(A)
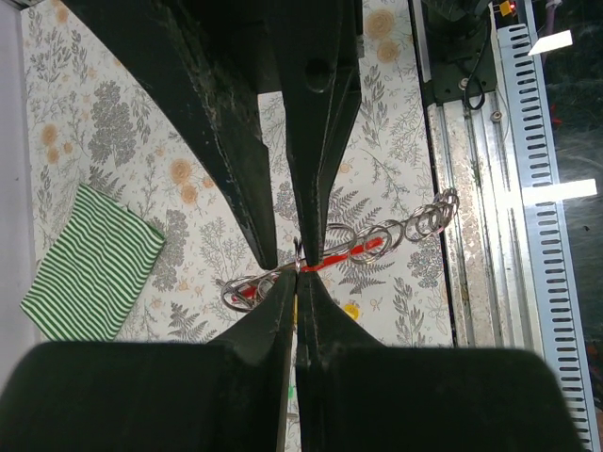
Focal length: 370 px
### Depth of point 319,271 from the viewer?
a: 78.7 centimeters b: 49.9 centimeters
b: 49.9 centimeters

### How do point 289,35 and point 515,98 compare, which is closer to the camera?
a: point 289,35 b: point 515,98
a: point 289,35

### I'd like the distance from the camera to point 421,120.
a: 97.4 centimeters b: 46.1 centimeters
b: 46.1 centimeters

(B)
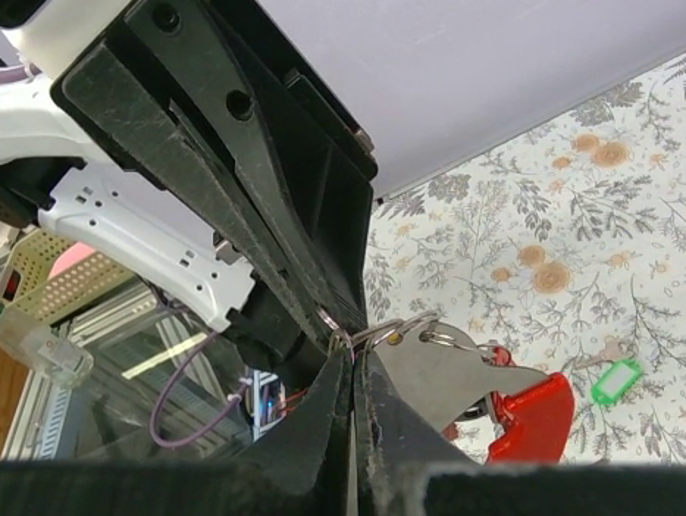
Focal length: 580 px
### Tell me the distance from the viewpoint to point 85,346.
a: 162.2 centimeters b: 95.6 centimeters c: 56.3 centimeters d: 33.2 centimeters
b: 95.6 centimeters

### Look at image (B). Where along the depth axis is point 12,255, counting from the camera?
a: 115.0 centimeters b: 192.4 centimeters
a: 115.0 centimeters

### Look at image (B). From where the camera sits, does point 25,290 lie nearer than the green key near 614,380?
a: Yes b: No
b: No

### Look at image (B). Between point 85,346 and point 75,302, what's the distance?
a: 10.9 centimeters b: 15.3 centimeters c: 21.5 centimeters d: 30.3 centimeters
a: 10.9 centimeters

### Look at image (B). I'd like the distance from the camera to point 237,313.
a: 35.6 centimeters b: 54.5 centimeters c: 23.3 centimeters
b: 54.5 centimeters

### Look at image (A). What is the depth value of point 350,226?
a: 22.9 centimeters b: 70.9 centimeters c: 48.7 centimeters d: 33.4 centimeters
c: 48.7 centimeters

